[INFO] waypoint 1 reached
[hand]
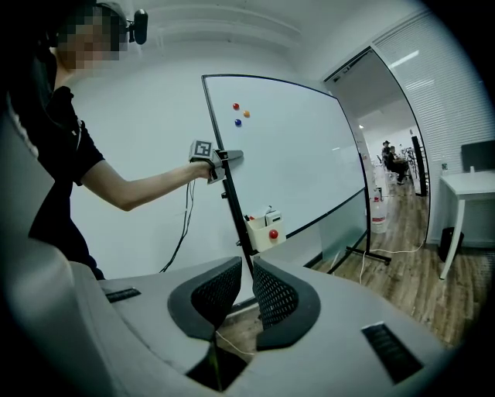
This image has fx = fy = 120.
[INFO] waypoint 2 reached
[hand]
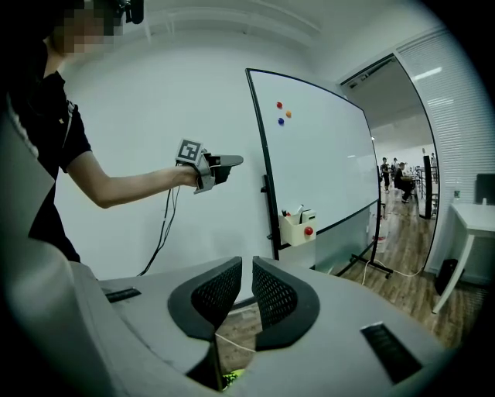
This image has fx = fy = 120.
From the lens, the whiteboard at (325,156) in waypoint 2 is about 20.2 inches away.
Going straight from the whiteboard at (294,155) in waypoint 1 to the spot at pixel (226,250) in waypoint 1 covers 33.0 inches.
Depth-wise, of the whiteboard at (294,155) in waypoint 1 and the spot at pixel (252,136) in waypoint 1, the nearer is the spot at pixel (252,136) in waypoint 1.
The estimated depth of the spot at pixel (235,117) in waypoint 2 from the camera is 32.3 inches.
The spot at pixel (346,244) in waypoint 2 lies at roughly 45.1 inches from the camera.
